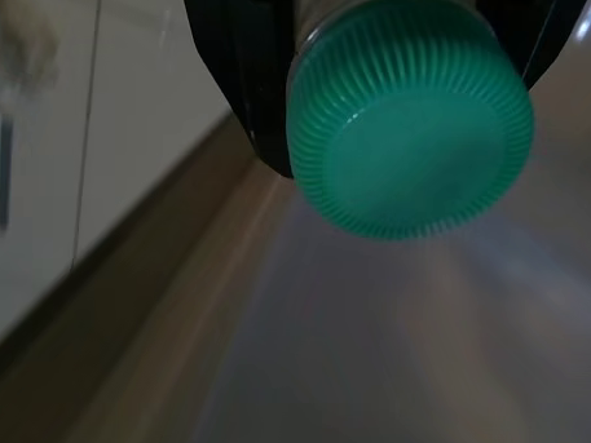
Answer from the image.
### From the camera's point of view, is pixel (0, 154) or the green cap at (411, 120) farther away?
Pixel (0, 154)

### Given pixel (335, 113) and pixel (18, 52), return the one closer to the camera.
Pixel (335, 113)

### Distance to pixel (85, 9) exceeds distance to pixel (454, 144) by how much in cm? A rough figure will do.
69 centimetres

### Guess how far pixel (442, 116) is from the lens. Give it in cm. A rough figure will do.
6 centimetres

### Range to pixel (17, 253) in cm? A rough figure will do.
98 centimetres

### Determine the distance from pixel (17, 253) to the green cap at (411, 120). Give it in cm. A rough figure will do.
106 centimetres

